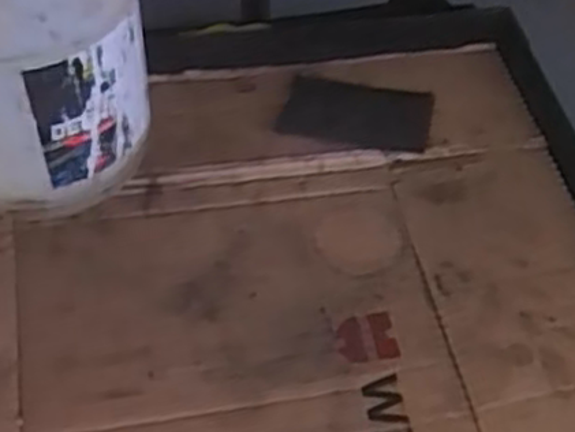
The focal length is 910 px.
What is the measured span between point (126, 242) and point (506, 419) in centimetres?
27.1

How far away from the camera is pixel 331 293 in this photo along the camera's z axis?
600mm

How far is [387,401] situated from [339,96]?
0.26 meters

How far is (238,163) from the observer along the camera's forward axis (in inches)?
25.99

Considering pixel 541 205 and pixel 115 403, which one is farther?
pixel 541 205

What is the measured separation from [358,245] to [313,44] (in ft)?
0.60

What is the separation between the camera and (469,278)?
60.8 cm

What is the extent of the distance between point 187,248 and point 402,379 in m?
0.17

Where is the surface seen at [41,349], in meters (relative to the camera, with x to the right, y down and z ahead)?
(-0.150, 0.082, 0.559)

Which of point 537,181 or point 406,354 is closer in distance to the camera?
point 406,354

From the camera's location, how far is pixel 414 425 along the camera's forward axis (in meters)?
0.55

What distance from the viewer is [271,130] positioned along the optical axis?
67.6cm

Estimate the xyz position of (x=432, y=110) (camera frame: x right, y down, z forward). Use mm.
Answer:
(111, -81, 693)

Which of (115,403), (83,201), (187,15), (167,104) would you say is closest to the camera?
(115,403)

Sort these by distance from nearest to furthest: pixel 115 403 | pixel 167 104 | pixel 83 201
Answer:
1. pixel 115 403
2. pixel 83 201
3. pixel 167 104

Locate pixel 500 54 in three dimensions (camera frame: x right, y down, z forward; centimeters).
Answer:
(17.2, -13.0, 72.7)

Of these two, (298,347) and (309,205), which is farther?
(309,205)

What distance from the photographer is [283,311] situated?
0.59m

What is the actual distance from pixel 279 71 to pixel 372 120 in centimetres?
9.0

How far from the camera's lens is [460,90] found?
71.1 centimetres

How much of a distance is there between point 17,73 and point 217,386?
0.22 meters

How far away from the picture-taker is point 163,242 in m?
0.61

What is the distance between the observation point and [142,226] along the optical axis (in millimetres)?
626
